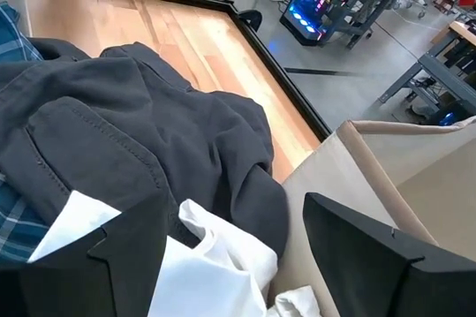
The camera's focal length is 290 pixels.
Q: What left-right and up-down translation of the end effector aligns it with the grey garment @ column 100, row 127, leaving depth alone (centimeters)? Return JSON. Positive means right and up.
A: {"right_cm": -8.5, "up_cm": 0.9}
Q: Along the approach direction, how far is the grey garment @ column 100, row 127 past the fingertips (centimeters)? Return JSON.
A: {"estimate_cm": 8.6}
Q: What movement along the gripper's own three axes takes its tips to the small white garment @ column 215, row 275 (centimeters)? Return JSON. Use signs: + is right and up and forward.
A: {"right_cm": -0.9, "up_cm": -5.4, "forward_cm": 2.2}
